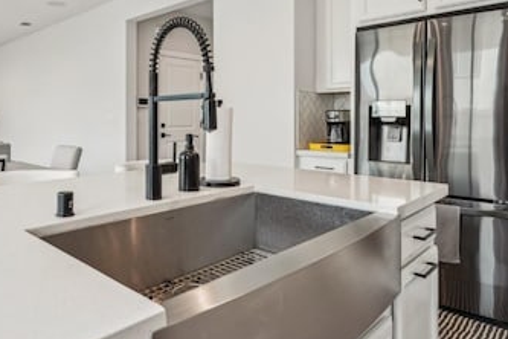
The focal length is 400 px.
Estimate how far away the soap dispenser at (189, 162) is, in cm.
131.1
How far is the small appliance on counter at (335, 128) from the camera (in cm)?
333.4
